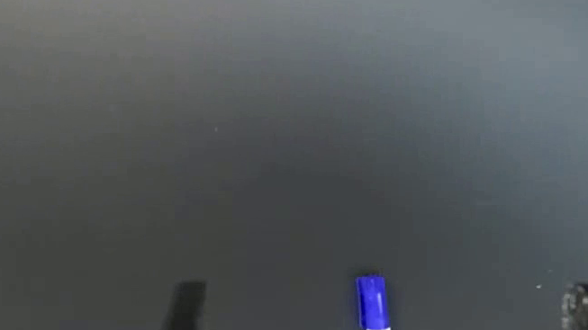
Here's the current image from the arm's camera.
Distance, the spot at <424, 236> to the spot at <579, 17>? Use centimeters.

Approximately 16.1 centimeters

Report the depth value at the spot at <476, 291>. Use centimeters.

Approximately 44.8 centimeters

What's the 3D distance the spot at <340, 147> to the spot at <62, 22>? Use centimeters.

Approximately 19.7 centimeters

